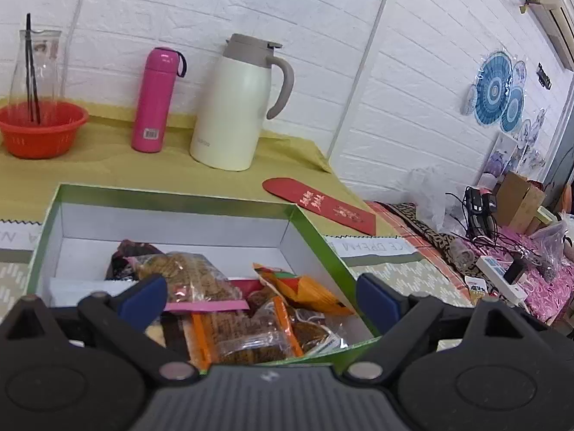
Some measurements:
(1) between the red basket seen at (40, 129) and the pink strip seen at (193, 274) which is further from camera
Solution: The red basket is the farther one.
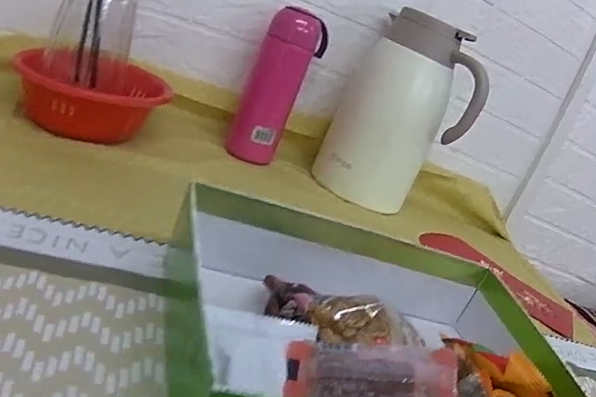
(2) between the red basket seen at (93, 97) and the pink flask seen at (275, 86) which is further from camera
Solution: The pink flask is the farther one.
